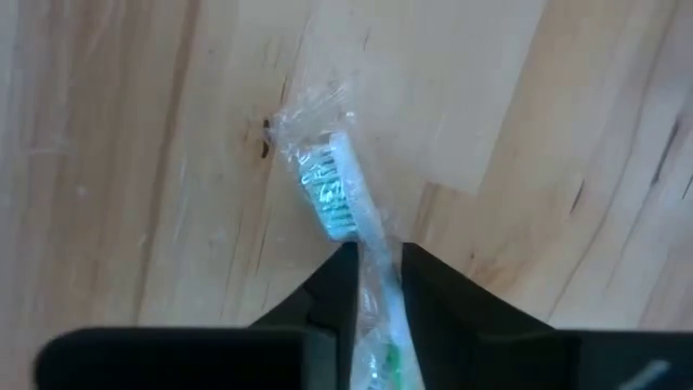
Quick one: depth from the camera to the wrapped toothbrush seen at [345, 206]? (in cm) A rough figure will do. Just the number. 10
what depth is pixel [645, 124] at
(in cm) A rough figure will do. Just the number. 13
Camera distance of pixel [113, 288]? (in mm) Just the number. 94
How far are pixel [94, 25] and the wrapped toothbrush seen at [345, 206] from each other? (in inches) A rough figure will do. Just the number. 3
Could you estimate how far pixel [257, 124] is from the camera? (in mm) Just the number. 94
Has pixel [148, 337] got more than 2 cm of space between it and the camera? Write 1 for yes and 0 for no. 1
